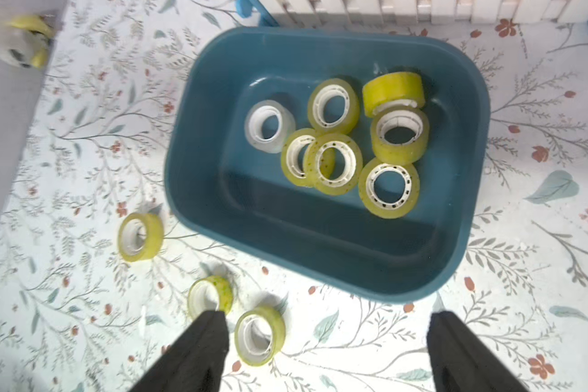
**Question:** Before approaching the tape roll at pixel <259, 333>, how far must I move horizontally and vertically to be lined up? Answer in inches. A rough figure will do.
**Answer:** 3 inches left and 7 inches down

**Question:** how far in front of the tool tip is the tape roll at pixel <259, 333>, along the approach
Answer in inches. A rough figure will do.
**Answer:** 5 inches

